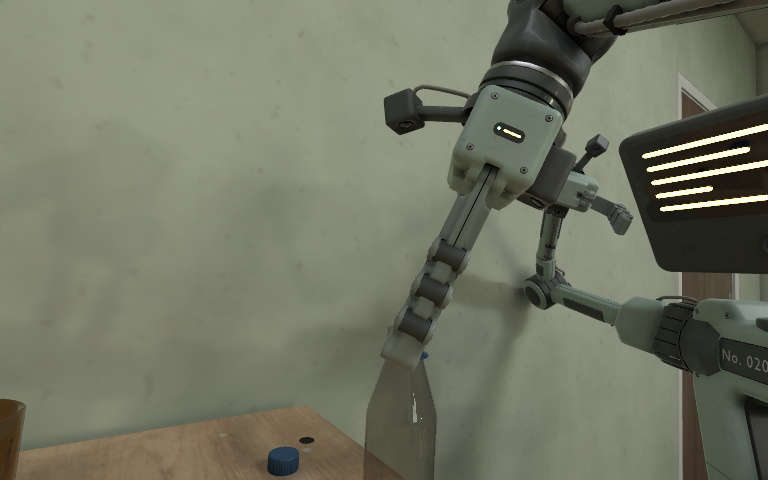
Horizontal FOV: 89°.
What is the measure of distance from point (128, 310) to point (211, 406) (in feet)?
0.60

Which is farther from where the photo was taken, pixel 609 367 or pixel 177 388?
pixel 609 367

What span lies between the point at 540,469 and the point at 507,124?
1119 millimetres

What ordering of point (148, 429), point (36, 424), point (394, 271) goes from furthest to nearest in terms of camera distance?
point (394, 271), point (148, 429), point (36, 424)

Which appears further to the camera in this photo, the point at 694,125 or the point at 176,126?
the point at 176,126

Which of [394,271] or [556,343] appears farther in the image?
[556,343]

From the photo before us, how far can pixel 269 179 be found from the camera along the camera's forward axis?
0.64m

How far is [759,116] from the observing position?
0.37m

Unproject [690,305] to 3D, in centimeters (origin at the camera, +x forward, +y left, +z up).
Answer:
(62.2, -48.9, -10.5)

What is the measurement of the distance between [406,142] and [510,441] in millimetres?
774

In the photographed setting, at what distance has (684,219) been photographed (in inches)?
18.37

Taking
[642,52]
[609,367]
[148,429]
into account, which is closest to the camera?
[148,429]

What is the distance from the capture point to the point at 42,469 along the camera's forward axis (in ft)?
1.26

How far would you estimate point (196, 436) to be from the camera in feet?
1.56

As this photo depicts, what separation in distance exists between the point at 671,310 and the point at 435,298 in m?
0.60

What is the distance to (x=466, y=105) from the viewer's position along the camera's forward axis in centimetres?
26.3

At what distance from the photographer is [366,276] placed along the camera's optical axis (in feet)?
2.43

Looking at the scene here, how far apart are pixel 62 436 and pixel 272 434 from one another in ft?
0.83

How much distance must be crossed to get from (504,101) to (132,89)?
525 millimetres

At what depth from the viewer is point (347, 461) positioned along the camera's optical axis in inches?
17.12

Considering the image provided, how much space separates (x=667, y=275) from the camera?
1.59 meters

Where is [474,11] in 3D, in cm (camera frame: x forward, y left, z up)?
(94.6, -22.0, 55.4)

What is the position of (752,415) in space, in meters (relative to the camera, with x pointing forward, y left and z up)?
(0.479, -0.453, -0.216)
